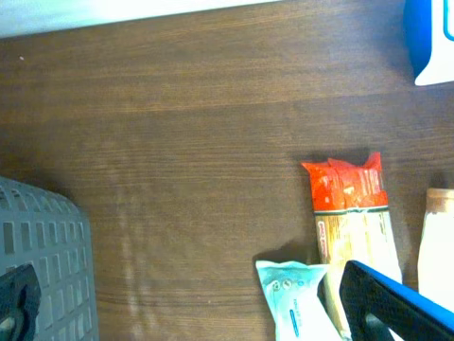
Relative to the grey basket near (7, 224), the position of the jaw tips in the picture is lower.
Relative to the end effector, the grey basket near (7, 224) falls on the left.
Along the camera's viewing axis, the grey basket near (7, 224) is 25.8 cm out.
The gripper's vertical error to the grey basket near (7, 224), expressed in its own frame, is 8.1 cm down.
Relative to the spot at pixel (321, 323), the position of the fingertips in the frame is higher.
